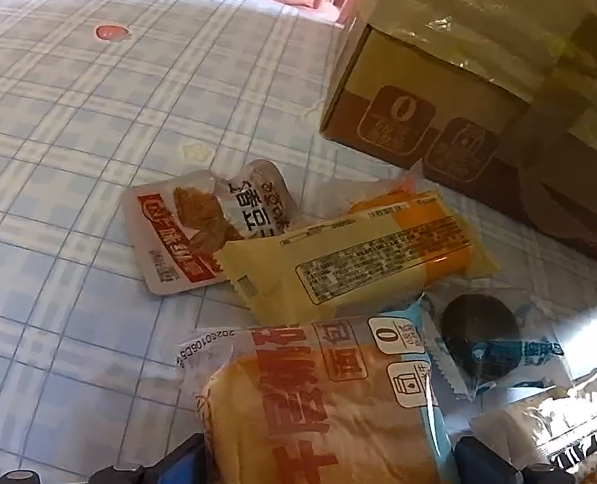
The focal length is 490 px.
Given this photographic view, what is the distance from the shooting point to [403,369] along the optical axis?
13.7 cm

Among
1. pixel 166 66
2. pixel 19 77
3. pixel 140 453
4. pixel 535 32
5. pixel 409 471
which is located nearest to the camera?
pixel 409 471

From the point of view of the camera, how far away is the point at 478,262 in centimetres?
23.6

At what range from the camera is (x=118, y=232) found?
0.21m

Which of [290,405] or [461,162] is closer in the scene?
[290,405]

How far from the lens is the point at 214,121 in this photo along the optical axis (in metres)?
0.28

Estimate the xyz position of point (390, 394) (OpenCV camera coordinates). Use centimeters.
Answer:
(2.6, 4.3, 13.2)

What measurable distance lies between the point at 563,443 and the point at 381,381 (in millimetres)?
117

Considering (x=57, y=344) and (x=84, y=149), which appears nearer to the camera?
(x=57, y=344)

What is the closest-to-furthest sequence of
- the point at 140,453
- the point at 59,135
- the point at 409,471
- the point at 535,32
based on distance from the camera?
the point at 409,471 < the point at 140,453 < the point at 535,32 < the point at 59,135

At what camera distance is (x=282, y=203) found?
247 millimetres

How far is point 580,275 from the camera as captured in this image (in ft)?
1.02

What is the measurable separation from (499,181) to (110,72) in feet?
0.85

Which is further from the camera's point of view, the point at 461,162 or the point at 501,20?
the point at 461,162

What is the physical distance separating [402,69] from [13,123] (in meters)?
0.22

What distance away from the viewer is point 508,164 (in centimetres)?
28.5

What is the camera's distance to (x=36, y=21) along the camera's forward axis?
1.024 feet

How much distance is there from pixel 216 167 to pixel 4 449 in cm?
17.3

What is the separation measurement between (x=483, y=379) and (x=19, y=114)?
0.28 meters

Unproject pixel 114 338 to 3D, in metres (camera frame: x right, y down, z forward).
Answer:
(-0.073, 0.036, 0.182)

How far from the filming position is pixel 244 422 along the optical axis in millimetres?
126

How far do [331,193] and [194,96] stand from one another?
4.22 inches

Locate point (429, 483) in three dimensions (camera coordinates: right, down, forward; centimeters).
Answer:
(3.5, 6.4, 11.7)
